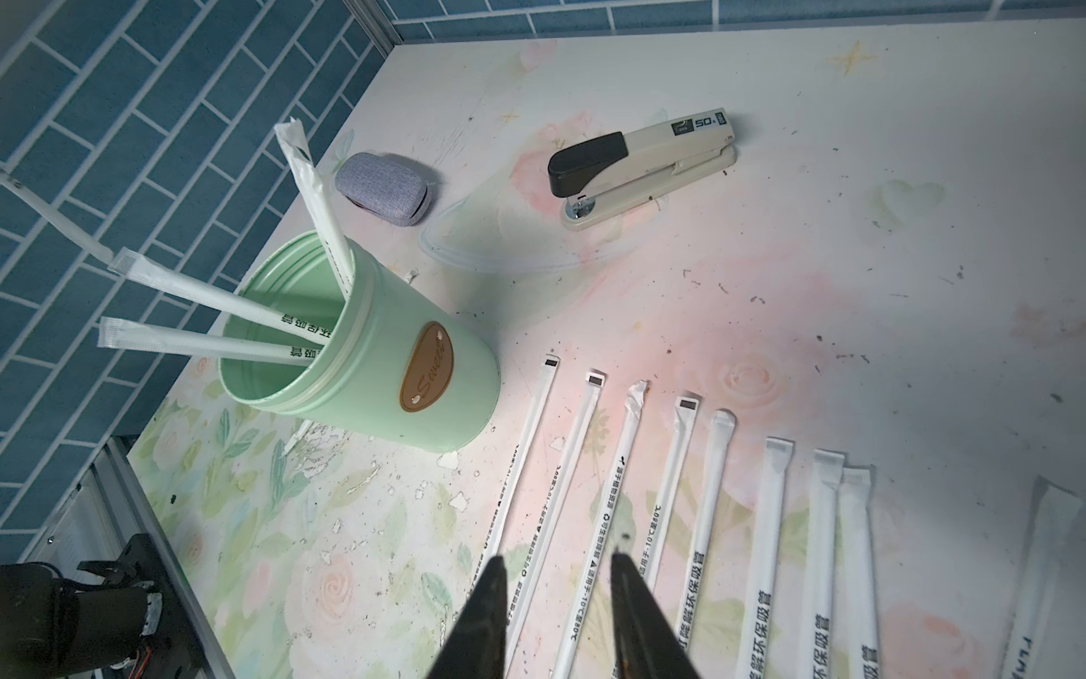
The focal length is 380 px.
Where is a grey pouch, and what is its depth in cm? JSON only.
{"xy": [379, 185], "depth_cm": 44.9}
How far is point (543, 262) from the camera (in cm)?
36.2
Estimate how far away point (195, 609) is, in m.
0.381
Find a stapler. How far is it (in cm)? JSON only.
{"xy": [616, 171], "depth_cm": 31.4}
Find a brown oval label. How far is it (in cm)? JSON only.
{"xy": [427, 375], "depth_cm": 25.0}
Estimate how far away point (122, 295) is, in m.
0.520
